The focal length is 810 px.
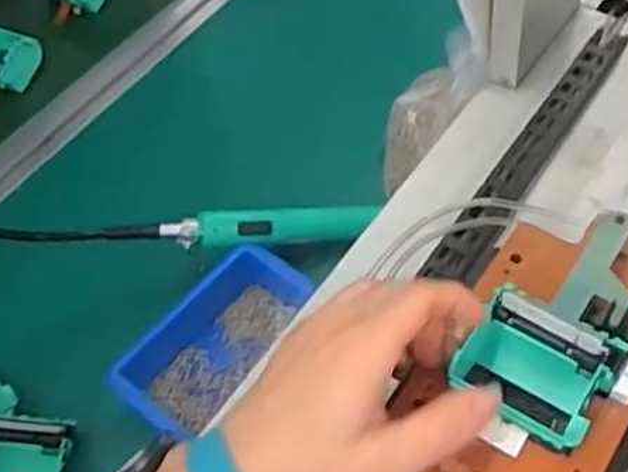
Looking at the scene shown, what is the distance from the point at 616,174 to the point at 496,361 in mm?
204

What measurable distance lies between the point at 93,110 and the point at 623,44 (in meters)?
0.51

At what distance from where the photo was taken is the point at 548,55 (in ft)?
2.10

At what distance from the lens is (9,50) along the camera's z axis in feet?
2.75

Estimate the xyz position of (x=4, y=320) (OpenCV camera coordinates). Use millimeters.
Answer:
(-259, 70, 724)

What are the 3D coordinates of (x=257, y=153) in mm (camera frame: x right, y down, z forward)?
(-51, -81, 794)

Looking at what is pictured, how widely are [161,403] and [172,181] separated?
235 millimetres

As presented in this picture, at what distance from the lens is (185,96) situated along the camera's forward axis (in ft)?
2.70

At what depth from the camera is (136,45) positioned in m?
0.88

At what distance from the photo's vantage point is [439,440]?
344 mm

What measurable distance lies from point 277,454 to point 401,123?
429 mm

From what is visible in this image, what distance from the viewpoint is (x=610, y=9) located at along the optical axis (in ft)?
2.20

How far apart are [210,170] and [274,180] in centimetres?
6.4

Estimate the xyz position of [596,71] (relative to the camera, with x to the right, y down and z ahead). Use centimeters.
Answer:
(22.4, -13.0, 61.5)

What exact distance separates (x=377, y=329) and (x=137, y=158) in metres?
0.51

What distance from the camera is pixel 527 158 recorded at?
1.882ft

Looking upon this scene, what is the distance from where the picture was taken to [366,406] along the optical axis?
34.0cm

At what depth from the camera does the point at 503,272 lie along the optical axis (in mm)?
432
